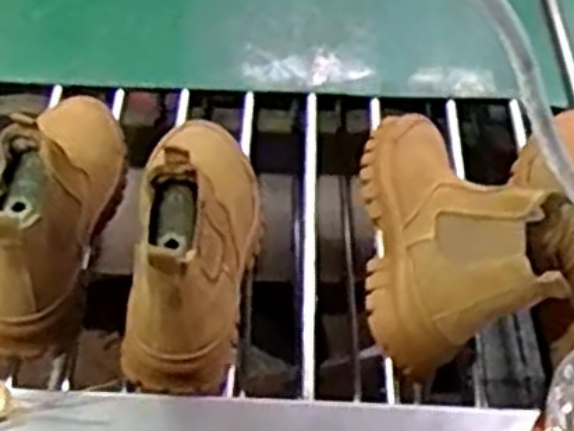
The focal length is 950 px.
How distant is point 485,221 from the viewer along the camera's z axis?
798mm

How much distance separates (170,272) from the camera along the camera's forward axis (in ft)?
2.227

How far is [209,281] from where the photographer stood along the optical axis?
729mm

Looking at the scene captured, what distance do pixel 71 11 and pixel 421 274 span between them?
1.755 feet

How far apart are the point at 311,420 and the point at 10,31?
0.615 metres

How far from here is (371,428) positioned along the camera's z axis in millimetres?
712

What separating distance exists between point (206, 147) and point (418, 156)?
20.3 cm

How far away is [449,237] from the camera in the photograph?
803 millimetres

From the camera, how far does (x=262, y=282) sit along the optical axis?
49.23 inches

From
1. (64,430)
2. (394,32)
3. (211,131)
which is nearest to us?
(64,430)

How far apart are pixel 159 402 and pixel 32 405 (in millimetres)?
95

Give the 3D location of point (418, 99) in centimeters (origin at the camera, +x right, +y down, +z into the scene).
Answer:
(14.2, -12.5, 105.2)

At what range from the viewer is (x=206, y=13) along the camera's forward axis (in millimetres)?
1109

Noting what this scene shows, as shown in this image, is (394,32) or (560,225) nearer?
(560,225)

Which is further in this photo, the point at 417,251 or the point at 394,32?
the point at 394,32

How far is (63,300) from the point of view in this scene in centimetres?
77.5

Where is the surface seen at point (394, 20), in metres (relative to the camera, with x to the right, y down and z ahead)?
(0.134, -0.243, 1.212)

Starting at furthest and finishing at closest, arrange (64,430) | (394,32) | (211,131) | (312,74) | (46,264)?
1. (394,32)
2. (312,74)
3. (211,131)
4. (46,264)
5. (64,430)

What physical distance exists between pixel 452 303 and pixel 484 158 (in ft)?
2.340

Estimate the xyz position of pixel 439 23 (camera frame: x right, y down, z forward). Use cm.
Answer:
(18.9, -23.9, 121.2)

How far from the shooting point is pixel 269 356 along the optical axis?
1284 mm

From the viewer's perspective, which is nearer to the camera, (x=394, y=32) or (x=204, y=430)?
(x=204, y=430)

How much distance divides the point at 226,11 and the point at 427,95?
250mm
